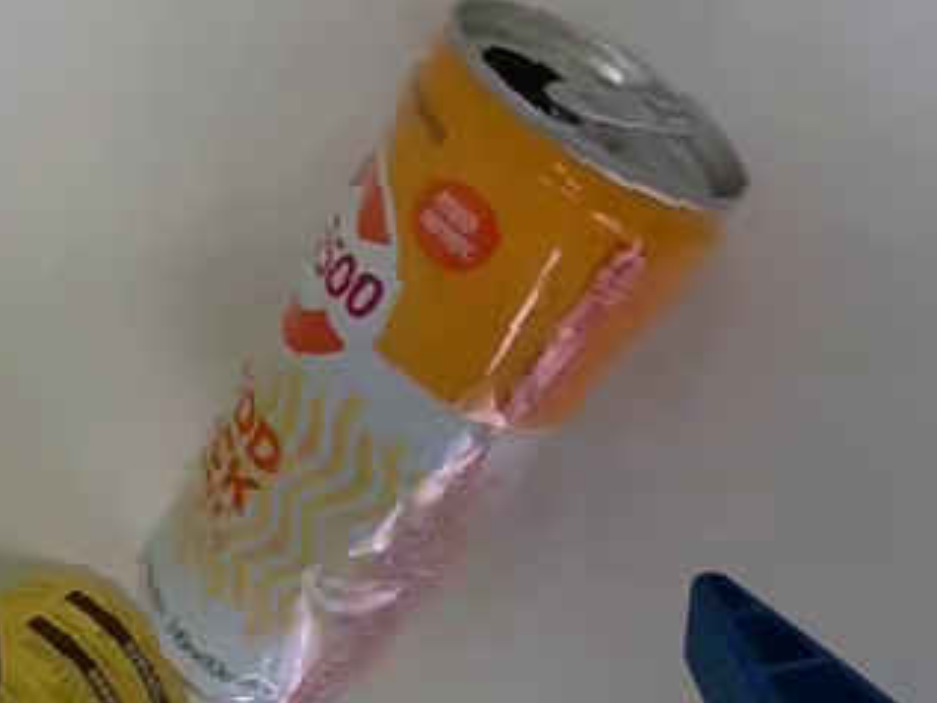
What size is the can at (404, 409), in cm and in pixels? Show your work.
Actual size ≈ 13.6 cm
Edges: (220, 699), (628, 58)
Size in pixels = sqrt((628 - 220)^2 + (699 - 58)^2) = 760 px
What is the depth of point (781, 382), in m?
0.200
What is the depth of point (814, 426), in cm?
19.9
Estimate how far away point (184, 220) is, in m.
0.256
